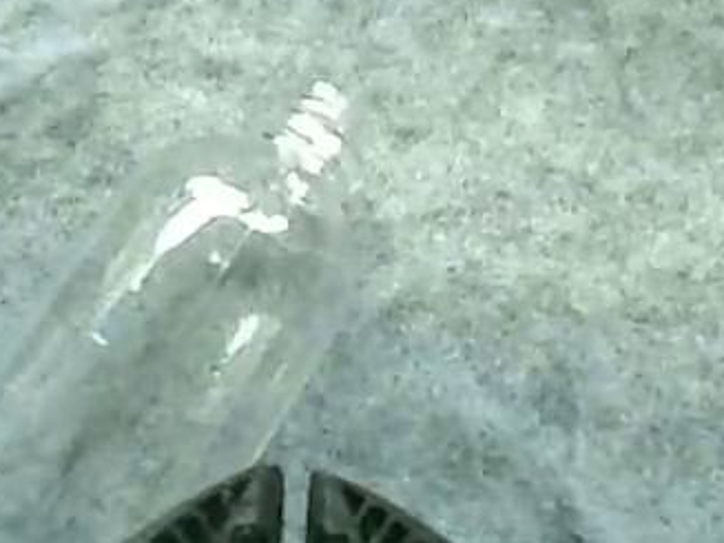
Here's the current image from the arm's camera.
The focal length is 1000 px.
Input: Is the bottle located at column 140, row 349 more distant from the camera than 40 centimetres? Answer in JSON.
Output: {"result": false}
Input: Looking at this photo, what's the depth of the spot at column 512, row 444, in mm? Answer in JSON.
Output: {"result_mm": 167}
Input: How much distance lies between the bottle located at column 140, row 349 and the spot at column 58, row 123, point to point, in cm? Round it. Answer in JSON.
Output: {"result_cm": 5}
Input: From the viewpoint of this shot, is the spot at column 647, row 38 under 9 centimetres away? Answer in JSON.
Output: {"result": false}
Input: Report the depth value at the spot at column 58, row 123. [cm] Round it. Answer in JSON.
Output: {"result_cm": 20}
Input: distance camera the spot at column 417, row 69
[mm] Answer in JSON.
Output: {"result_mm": 199}
